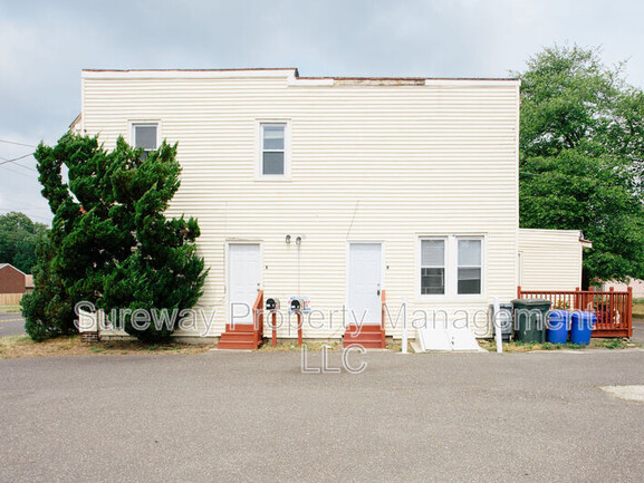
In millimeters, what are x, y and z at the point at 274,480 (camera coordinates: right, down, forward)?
(-424, 2117, 4075)

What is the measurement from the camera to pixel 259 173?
1171cm

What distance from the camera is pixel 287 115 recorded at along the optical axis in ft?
38.5

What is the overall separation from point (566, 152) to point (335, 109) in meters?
17.4

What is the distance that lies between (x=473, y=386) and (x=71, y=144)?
9679 mm

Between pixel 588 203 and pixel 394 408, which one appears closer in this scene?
pixel 394 408

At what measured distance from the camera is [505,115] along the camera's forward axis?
11624 millimetres

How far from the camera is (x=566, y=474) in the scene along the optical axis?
4131mm

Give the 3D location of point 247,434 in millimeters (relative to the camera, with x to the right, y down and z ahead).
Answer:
(-841, 2176, 5192)

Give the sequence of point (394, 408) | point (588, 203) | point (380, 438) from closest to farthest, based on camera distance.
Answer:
point (380, 438), point (394, 408), point (588, 203)

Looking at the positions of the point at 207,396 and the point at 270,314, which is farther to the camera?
the point at 270,314

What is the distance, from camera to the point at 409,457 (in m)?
4.52

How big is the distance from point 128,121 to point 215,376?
7381 millimetres

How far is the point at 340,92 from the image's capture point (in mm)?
11686

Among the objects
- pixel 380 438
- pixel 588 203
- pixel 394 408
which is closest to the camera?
pixel 380 438

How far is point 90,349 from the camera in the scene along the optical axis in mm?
10855

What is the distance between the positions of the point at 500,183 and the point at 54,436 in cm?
1053

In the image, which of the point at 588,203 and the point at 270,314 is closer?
the point at 270,314

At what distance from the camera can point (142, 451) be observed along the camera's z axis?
4.75m

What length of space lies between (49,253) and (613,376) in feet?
43.9

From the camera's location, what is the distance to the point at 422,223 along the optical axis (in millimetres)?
11508

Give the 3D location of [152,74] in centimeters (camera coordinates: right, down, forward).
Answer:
(-433, -428, 1183)

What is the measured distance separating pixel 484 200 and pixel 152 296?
8306 millimetres
